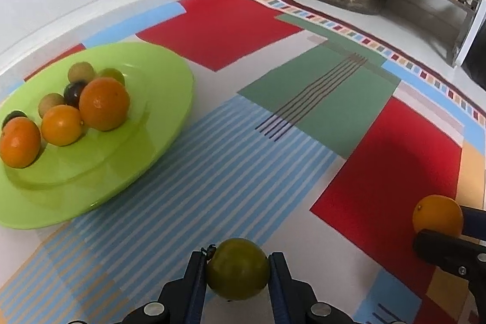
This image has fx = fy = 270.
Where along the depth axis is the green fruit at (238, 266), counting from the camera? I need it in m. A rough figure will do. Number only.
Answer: 0.10
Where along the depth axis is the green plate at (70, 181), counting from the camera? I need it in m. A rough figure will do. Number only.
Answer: 0.16
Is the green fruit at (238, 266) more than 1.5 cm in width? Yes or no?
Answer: yes
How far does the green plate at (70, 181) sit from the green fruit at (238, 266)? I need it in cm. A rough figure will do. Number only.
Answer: 13
